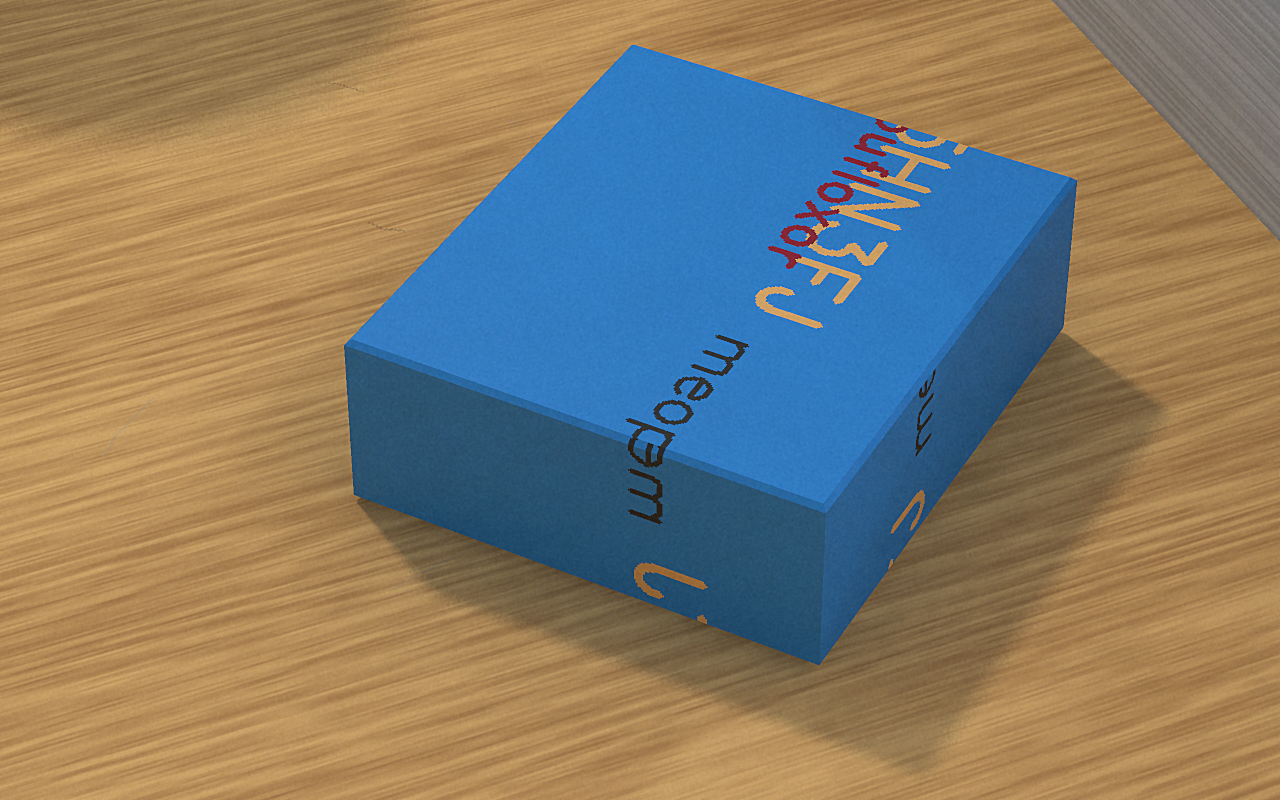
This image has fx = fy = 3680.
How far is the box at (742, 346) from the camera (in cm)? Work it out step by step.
Actual size: about 8.2 cm
Opposite edges: (446, 238), (984, 435)
Size in pixels = sqrt((984 - 446)^2 + (435 - 238)^2) = 573 px
Distance = focal length * actual size / size in pixels = 3680 * 8.2 / 573 = 52.7 cm
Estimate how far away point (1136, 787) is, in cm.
48.1
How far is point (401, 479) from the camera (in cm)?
51.8
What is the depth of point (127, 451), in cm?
53.3
